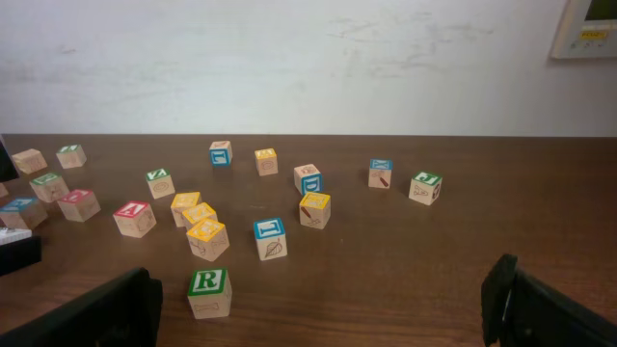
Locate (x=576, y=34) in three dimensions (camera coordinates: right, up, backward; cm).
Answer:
(43.7, 22.3, -50.1)

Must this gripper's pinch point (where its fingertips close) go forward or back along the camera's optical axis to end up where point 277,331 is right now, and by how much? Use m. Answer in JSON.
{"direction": "forward", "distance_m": 0.171}

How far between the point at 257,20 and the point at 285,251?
1.362ft

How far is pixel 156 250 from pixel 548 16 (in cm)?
67.5

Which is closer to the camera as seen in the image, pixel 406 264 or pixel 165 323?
pixel 165 323

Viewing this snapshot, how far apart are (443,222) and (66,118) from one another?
0.777 m

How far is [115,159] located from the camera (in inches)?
22.53

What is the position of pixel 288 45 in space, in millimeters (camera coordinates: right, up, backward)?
(-31, 229, -565)

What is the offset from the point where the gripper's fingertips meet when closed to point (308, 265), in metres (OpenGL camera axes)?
(0.003, -0.063, -0.234)

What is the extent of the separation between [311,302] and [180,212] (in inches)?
7.57

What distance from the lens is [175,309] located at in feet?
0.943

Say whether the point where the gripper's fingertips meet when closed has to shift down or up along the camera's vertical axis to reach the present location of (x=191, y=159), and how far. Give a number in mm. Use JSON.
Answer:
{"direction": "up", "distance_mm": 58}

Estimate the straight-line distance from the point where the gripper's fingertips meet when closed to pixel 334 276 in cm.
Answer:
23.4

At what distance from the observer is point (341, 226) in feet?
1.263

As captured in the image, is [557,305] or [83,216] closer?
[557,305]

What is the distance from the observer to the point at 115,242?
0.371m

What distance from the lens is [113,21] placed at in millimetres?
572

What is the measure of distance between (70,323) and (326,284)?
0.877ft

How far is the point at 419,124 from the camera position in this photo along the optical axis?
61.3 centimetres

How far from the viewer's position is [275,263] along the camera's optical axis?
0.334 m

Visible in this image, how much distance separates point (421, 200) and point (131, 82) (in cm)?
58.8

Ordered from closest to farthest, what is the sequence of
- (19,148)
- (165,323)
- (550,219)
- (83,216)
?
(165,323) → (550,219) → (83,216) → (19,148)

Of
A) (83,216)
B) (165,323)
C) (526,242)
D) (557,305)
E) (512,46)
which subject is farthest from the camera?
(512,46)

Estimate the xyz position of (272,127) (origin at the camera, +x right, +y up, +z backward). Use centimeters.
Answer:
(-6.9, 9.2, -64.6)

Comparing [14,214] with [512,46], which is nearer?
[14,214]

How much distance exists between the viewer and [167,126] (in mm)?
667

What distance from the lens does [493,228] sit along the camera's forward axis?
371 mm
